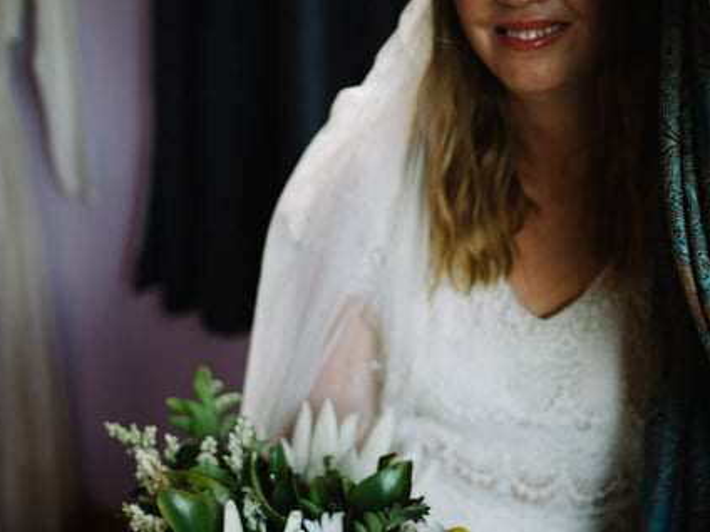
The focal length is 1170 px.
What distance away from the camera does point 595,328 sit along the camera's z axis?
139 cm

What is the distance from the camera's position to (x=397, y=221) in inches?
57.8

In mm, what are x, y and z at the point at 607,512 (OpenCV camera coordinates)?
(312, 307, 1427)

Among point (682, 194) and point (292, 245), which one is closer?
point (682, 194)

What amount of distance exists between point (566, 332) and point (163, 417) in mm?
1573

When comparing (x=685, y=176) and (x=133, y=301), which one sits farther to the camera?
(x=133, y=301)

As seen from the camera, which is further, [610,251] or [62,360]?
[62,360]

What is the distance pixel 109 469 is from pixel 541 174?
5.93 ft

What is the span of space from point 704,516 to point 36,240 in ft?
6.44

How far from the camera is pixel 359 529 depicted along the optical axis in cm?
117

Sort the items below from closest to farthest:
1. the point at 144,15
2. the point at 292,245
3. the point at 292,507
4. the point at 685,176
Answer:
the point at 685,176 < the point at 292,507 < the point at 292,245 < the point at 144,15

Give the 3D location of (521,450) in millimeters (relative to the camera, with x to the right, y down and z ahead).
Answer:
(206, 229, 1435)

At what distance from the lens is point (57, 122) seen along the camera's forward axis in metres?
2.64

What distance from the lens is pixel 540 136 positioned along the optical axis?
1.43 metres

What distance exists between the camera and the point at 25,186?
2756 mm

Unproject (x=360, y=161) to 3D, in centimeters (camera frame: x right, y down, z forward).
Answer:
(1, -13, 148)

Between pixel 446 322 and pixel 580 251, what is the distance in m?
0.19

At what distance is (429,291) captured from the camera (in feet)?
4.77

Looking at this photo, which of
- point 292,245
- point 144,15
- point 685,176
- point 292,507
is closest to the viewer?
point 685,176

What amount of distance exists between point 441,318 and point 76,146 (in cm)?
144

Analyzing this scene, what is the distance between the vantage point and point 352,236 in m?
1.46

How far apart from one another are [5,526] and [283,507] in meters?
1.87

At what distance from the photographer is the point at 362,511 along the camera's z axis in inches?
47.7
